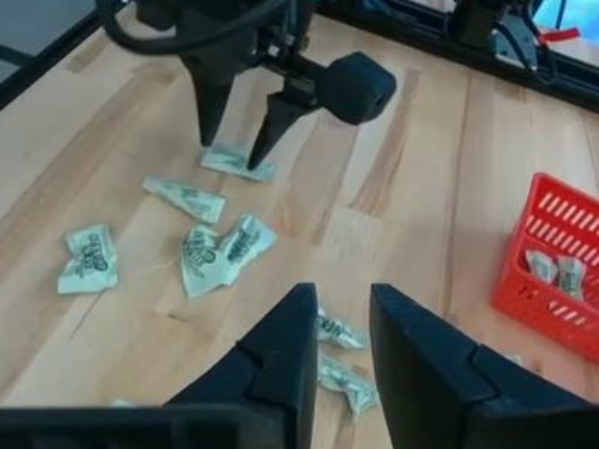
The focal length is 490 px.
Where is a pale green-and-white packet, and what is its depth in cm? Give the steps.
Pixel: (225, 160)
Opposite edges: (203, 154), (273, 171)
Size in the image = sqrt((273 - 203)**2 + (171 - 154)**2) = 72 px
True size ~ 5.9 cm
Depth = focal length * true size / size in the image = 490 * 5.9 / 72 = 40.2 cm
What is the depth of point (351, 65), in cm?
33.1
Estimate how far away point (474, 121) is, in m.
0.512
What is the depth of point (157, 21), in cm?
34.1
